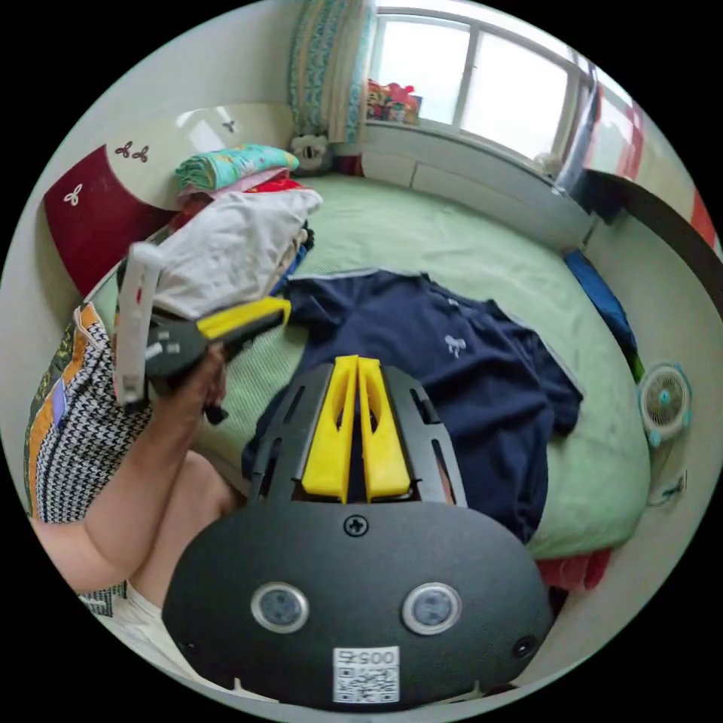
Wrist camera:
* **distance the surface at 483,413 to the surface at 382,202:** 102.7 cm
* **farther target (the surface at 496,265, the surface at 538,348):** the surface at 496,265
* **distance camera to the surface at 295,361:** 34.6 cm
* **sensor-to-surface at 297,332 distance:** 37.5 cm
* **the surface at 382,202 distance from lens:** 83.7 cm
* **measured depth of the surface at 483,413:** 29.9 cm
